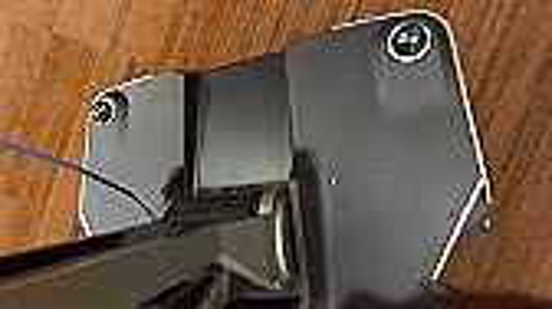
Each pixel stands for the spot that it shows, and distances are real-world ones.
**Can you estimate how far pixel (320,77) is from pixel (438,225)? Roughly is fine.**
around 26 cm

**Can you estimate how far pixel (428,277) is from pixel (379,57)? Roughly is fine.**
around 29 cm

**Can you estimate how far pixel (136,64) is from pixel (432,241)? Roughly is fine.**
around 89 cm

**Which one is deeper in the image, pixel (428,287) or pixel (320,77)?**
pixel (320,77)

